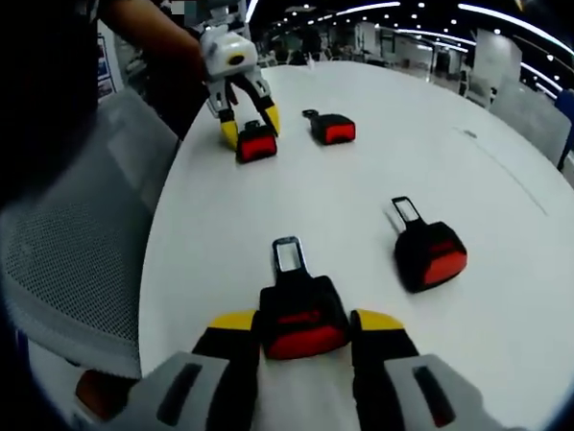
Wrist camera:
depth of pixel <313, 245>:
16.2 cm
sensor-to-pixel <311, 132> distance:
30.3 cm
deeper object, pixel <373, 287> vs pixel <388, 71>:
pixel <388, 71>
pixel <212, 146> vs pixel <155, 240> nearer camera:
pixel <155, 240>
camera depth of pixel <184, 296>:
14.4 cm
